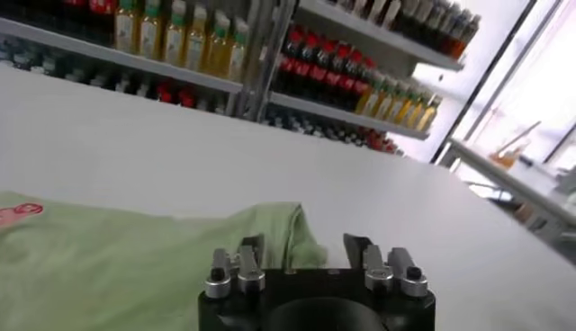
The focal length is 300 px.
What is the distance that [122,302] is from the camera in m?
0.227

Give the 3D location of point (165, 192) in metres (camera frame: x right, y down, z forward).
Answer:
(-0.148, 0.026, 0.355)

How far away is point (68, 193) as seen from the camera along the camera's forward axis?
30.2cm

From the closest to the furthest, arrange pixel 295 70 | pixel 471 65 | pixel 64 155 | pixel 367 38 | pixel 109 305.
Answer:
pixel 109 305
pixel 64 155
pixel 295 70
pixel 367 38
pixel 471 65

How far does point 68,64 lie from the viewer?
3.508 ft

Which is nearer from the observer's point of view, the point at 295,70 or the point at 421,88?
the point at 295,70

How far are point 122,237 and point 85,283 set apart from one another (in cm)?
5.6

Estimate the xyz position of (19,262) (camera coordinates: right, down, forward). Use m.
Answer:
(-0.204, 0.070, 0.223)

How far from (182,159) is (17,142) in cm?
18.2

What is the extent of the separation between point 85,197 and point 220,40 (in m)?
0.869

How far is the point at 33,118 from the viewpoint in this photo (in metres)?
0.383

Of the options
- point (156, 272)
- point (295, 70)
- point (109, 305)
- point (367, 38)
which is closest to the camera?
point (109, 305)

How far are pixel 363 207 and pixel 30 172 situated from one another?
1.459 ft

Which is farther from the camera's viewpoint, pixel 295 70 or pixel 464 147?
pixel 464 147

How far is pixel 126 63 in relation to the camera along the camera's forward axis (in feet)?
3.127

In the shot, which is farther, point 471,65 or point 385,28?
point 471,65

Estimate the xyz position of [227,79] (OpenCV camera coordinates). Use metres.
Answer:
(-0.224, -0.334, 1.092)

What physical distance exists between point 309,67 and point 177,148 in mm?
855

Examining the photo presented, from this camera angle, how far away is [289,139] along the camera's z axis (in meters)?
0.629

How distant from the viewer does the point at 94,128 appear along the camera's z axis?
16.20 inches

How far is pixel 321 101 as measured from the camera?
1265mm

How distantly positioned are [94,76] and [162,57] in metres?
0.299

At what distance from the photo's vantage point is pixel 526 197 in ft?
3.510
